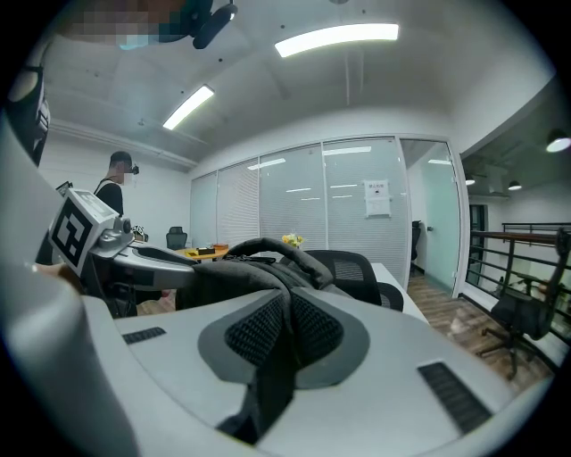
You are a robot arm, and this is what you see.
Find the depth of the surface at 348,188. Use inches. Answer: Estimated at 65.4in.
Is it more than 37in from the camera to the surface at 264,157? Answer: yep
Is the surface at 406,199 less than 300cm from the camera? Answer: yep
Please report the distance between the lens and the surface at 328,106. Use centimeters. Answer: Its depth is about 169.9cm.
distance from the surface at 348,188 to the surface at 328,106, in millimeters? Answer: Approximately 1437mm.
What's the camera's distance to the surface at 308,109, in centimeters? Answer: The surface at 308,109 sits about 182.3cm away.
